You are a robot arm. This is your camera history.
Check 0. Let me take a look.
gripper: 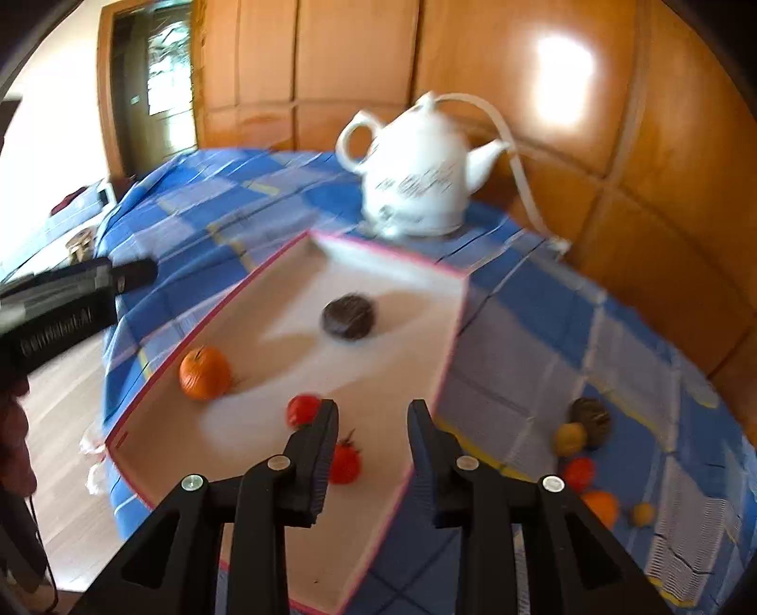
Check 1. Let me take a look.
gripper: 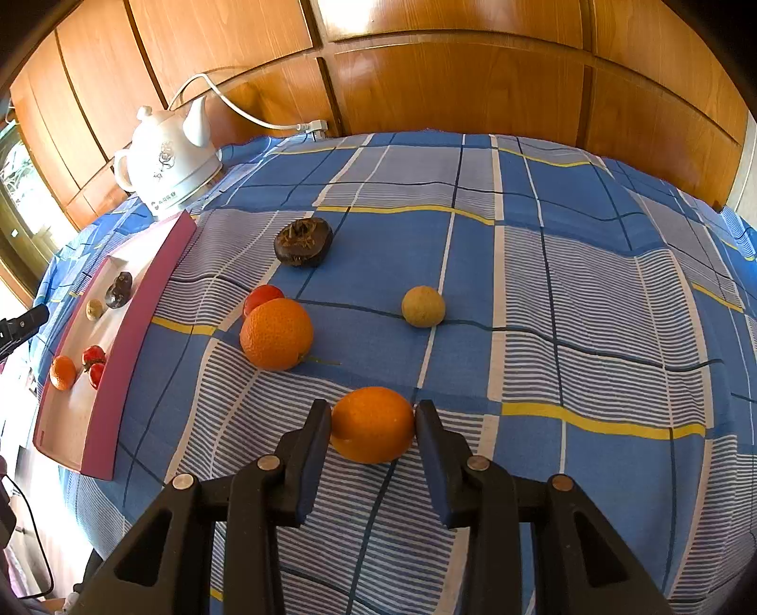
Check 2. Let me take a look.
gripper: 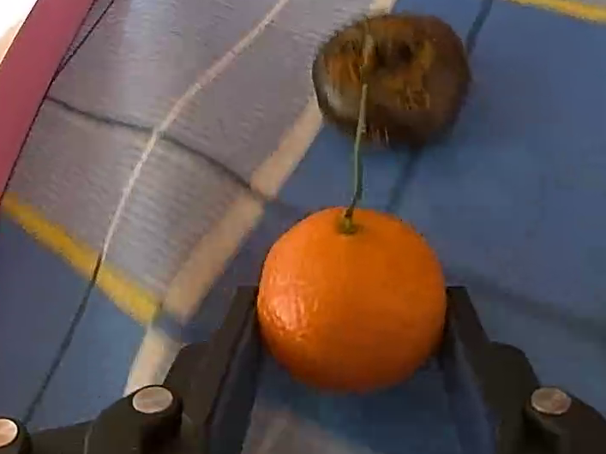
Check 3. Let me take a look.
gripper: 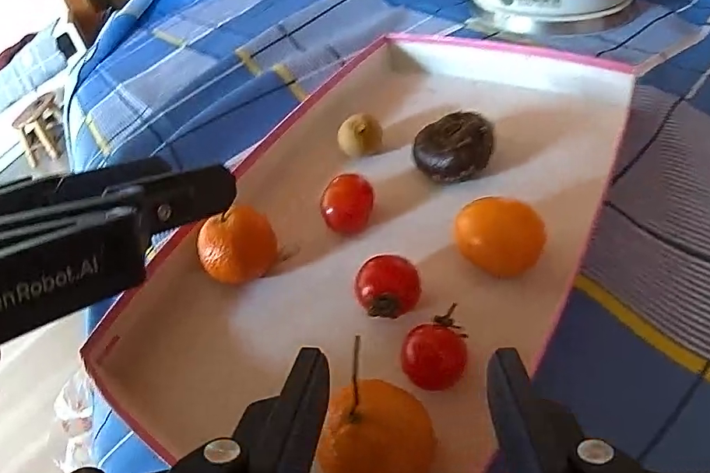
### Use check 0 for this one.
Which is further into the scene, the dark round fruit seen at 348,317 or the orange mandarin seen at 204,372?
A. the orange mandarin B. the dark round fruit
B

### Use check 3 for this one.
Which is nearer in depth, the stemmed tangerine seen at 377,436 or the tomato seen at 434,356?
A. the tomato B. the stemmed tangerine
B

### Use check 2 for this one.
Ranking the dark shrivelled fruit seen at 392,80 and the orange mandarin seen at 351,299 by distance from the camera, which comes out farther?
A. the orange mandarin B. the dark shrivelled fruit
B

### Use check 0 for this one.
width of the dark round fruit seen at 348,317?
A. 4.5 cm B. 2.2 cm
A

